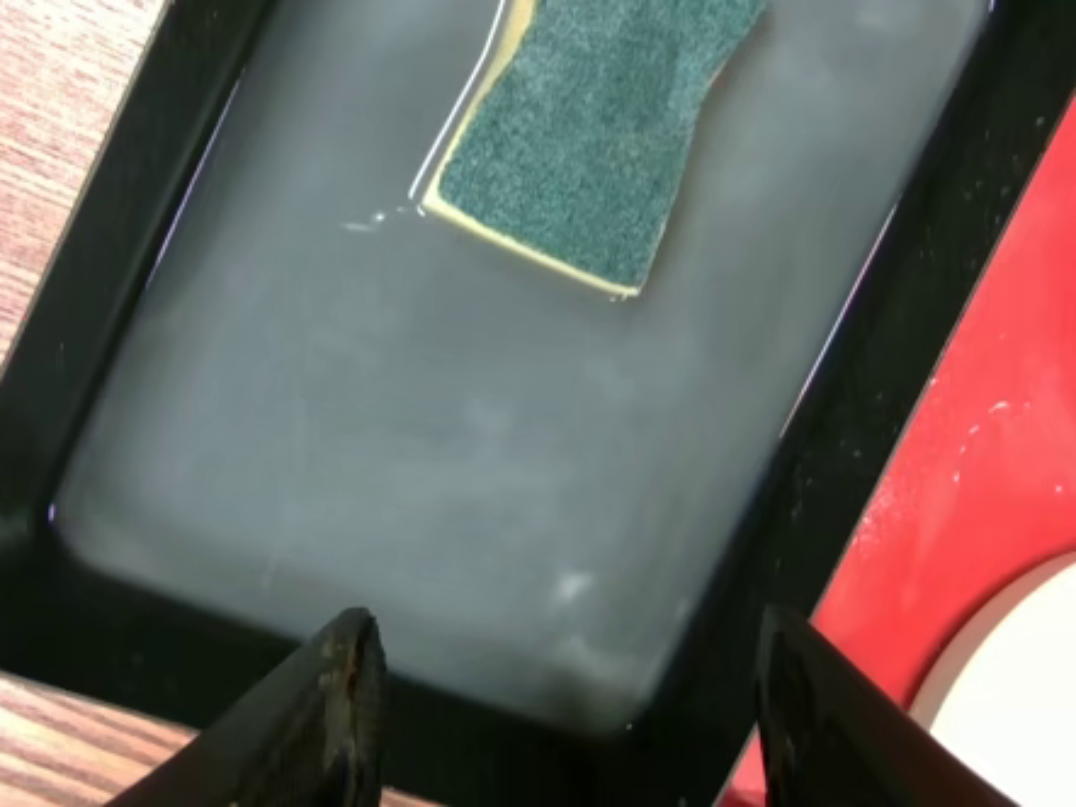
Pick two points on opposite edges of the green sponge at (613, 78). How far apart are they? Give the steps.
Real size ≈ 5.0 cm
Endpoints: (503, 30), (696, 115)
Size in the image = √((696 - 503)² + (115 - 30)²) = 211 px
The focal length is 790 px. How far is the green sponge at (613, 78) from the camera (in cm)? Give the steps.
Depth = focal length × real size / size in the image = 790 × 5.0 / 211 = 18.7 cm
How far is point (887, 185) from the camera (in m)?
0.225
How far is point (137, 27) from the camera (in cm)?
18.3
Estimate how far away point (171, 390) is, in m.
0.193
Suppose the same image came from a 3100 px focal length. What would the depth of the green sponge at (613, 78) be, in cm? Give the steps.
Depth = focal length × real size / size in the image = 3100 × 5.0 / 211 = 73.5 cm
